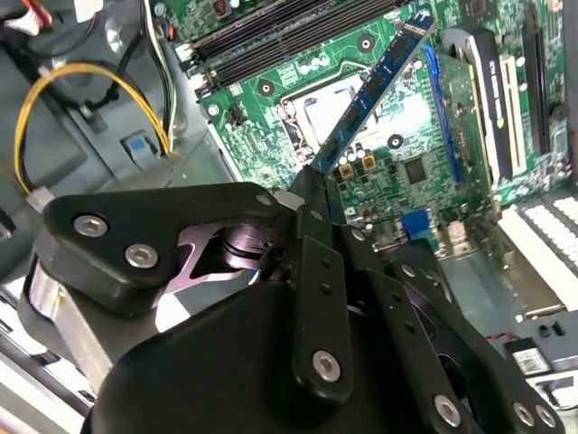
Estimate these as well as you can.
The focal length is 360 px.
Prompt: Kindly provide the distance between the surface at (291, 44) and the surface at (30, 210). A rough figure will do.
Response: Somewhere around 0.20 m.

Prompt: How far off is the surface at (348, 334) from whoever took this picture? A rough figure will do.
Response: Depth: 0.07 m.

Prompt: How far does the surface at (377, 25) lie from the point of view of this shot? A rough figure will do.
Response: The depth is 0.23 m.

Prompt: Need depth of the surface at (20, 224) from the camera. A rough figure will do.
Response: I'd say 0.21 m.

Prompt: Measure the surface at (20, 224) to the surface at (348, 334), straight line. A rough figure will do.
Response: ~0.23 m

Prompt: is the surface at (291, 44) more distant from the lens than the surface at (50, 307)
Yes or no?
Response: Yes.

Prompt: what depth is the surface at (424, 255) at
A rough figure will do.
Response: 0.25 m or so.

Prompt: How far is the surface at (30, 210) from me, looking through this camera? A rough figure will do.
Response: That's 0.23 m.

